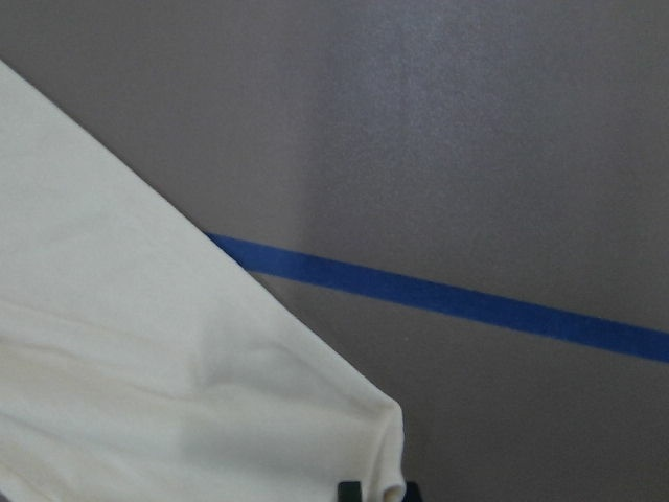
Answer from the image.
Question: the depth at pixel <330, 481>?
Answer: 0.161 meters.

Question: Find the depth of pixel <370, 80>.
Answer: 0.182 meters.

Question: Pixel <12, 468> is how far from pixel <330, 481>?
Answer: 0.110 meters.

Question: Find the distance between pixel <486, 337> and the camera.
Answer: 0.168 meters.

Question: What depth does the camera see pixel <326, 80> at?
Answer: 0.183 meters.

